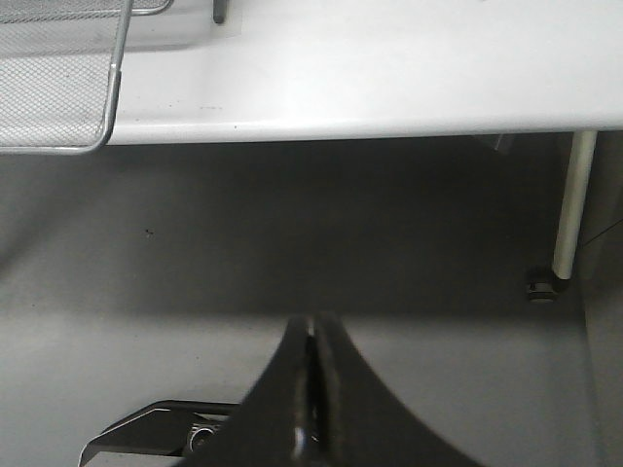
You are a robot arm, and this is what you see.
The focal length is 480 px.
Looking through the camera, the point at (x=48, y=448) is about 1.100 m away.
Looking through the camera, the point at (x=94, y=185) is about 1.301 m away.
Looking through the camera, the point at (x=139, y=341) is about 1.153 m away.
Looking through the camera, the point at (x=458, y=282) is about 1.085 m away.
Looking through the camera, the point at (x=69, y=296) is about 1.218 m away.
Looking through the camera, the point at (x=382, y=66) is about 0.425 m away.
